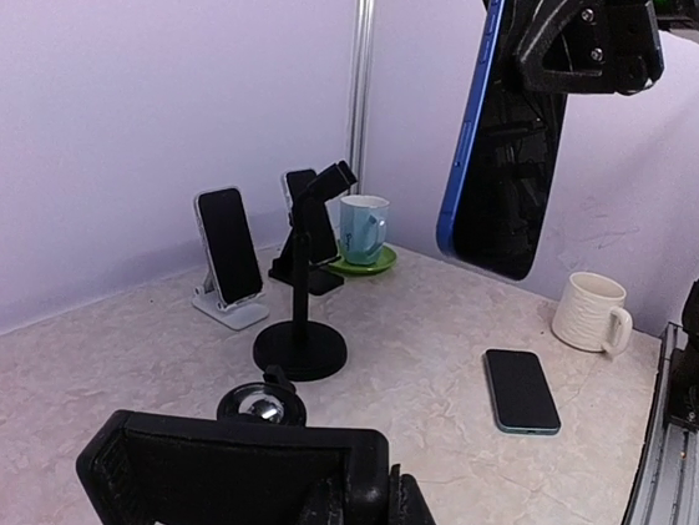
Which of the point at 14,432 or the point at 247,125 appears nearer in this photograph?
the point at 14,432

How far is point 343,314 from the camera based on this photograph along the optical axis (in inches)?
24.36

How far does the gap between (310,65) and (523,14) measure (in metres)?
0.740

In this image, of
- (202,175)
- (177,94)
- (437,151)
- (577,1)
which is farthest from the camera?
(437,151)

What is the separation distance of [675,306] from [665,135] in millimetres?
297

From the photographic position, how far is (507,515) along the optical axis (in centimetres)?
30.7

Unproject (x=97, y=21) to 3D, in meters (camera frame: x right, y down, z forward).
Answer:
(-0.361, -0.346, 0.495)

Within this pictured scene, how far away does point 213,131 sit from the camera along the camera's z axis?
714 millimetres

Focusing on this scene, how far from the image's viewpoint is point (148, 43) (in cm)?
56.9

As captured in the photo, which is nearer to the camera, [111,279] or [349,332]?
[349,332]

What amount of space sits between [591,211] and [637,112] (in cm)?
19.7

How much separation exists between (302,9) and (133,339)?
0.668 meters

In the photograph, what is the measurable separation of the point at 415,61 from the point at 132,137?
1.898 feet

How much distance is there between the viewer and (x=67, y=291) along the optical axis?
585mm

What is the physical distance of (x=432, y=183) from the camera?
0.904 m

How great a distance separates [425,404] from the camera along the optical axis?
1.463 ft

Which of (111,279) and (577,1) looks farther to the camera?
(111,279)

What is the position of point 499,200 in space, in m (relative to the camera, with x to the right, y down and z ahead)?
(0.062, -0.026, 0.175)

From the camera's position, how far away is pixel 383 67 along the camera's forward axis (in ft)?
2.979

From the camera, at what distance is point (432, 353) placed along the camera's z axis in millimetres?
540

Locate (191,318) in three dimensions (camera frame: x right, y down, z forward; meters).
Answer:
(-0.218, 0.076, 0.578)

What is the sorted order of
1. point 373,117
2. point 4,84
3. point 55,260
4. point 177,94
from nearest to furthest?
point 4,84, point 55,260, point 177,94, point 373,117

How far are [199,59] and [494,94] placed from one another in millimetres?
628
